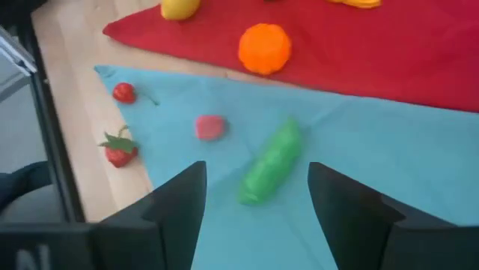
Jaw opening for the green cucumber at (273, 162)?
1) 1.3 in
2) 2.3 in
1
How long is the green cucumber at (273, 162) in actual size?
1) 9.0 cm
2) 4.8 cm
1
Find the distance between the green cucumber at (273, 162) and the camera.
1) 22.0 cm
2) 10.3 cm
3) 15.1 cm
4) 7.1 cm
1
